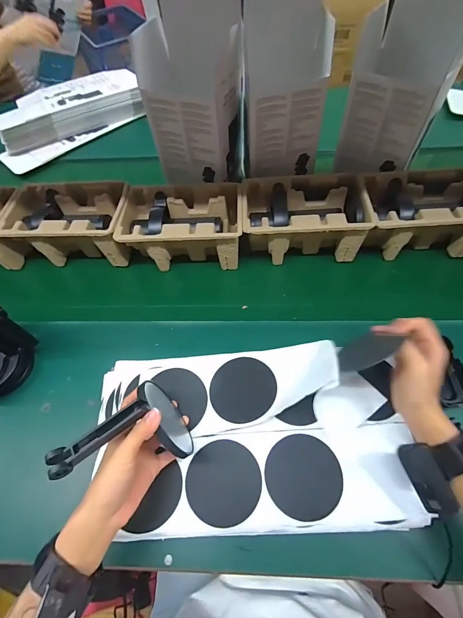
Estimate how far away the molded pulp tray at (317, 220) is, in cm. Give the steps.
Opposite edges: (242, 222), (375, 217)
Actual span ≈ 26.2 cm
Span in the image = √((375 − 242)² + (222 − 217)²) = 133 px
Focal length ≈ 310 px
Distance = focal length × actual span ÷ span in the image = 310 × 26.2 ÷ 133 = 61.1 cm
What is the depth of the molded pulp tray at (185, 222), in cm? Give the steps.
Opposite edges: (113, 234), (242, 234)
Actual span ≈ 25.7 cm
Span in the image = 242 − 113 = 129 px
Distance = focal length × actual span ÷ span in the image = 310 × 25.7 ÷ 129 = 61.8 cm
